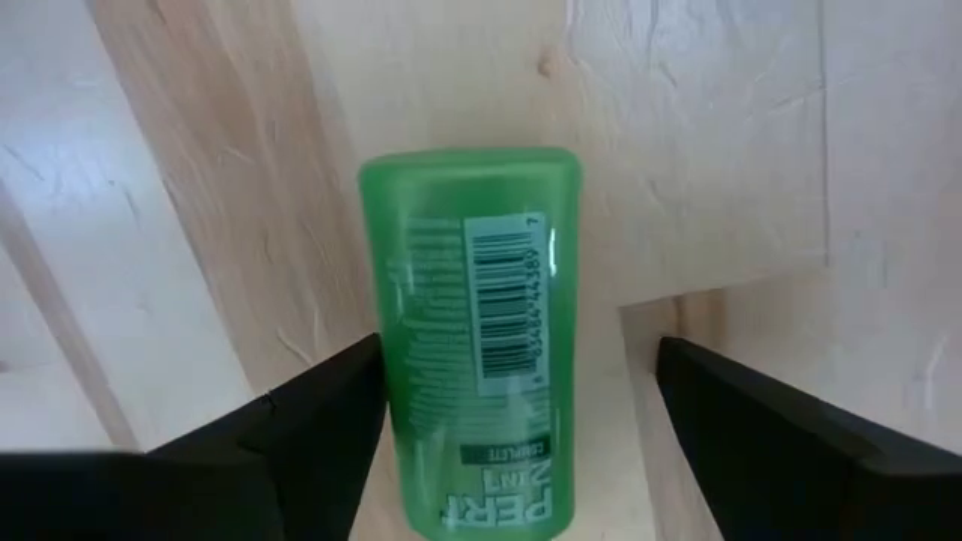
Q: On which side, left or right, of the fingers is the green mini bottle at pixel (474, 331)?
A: left
